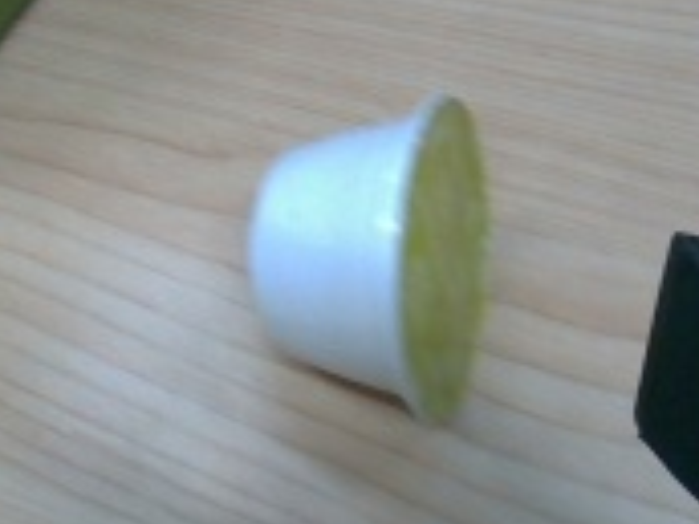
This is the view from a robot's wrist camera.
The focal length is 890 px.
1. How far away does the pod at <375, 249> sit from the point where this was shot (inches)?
About 5.1 in.
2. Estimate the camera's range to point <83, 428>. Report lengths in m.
About 0.157 m.
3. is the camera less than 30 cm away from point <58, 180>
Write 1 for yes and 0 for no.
1
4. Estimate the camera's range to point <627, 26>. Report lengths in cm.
About 22.8 cm.
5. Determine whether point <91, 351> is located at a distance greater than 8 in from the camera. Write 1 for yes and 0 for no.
0
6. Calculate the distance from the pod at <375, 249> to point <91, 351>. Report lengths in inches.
About 2.7 in.
